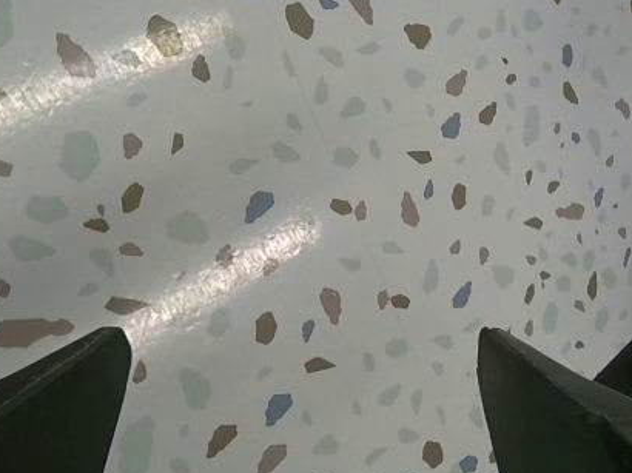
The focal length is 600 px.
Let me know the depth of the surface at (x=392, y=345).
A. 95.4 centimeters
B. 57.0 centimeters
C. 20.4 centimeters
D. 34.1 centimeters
D. 34.1 centimeters

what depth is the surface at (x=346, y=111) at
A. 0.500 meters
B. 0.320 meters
B. 0.320 meters

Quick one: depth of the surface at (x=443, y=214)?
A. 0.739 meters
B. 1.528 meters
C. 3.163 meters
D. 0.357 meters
D. 0.357 meters

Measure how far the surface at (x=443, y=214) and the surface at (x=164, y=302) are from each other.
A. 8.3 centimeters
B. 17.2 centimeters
B. 17.2 centimeters

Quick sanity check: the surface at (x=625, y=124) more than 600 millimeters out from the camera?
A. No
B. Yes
A. No

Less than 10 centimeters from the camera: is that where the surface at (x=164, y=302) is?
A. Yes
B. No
B. No

